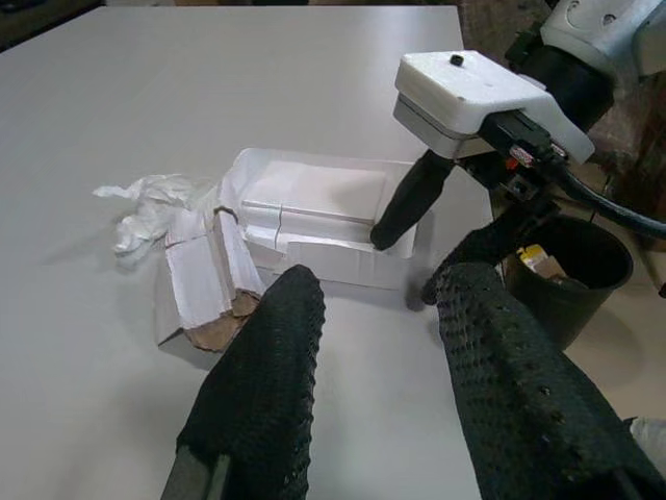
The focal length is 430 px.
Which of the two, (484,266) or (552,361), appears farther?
(484,266)

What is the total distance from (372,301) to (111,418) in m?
0.157

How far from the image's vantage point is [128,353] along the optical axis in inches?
9.65

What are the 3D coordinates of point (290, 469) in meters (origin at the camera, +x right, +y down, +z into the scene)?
(-0.007, 0.032, 0.062)

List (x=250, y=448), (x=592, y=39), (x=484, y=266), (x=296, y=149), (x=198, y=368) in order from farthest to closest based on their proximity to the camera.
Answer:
(x=296, y=149), (x=198, y=368), (x=592, y=39), (x=484, y=266), (x=250, y=448)

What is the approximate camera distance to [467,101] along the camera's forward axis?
15.2 cm

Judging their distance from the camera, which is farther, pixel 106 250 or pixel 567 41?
pixel 106 250

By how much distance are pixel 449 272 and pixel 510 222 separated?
0.426 feet

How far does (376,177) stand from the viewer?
309mm

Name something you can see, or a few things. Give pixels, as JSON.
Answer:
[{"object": "black rubbish bin", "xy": [584, 273]}]

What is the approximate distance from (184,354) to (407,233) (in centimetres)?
15.3

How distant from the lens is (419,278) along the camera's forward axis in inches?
11.06

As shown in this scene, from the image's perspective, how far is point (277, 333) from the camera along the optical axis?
71 millimetres

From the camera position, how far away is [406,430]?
20.9 centimetres

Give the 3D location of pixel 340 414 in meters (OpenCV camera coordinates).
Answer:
(0.002, 0.084, 0.217)

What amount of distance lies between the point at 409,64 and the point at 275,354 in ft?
0.465

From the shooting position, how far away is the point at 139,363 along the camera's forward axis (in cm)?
24.1

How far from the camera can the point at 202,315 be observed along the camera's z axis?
9.12 inches
